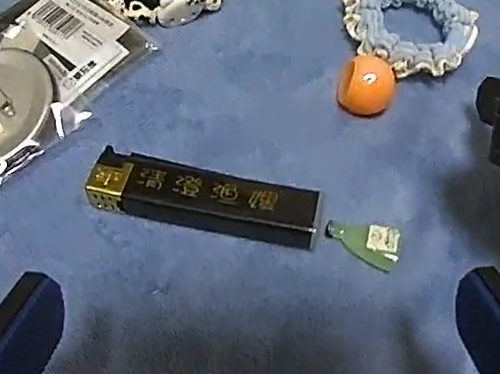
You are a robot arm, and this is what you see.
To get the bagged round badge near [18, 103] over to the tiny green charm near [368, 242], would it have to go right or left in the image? Right
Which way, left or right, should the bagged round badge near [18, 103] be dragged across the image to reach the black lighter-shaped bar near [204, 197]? Right
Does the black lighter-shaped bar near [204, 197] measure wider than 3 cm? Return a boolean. False
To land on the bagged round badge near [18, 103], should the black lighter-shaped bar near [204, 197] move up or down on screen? Up
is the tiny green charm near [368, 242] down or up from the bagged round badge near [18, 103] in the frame Down
